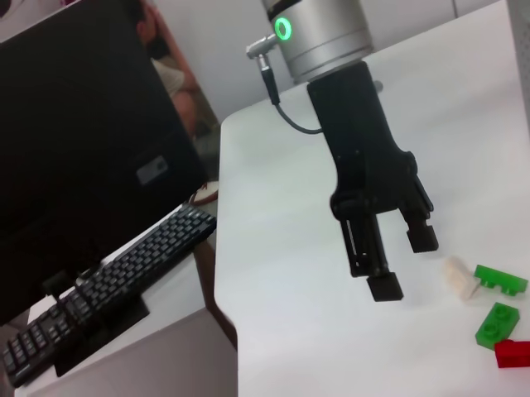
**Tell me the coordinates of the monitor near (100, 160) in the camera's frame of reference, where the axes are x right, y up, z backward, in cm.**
(-24.5, 5.9, -73.1)

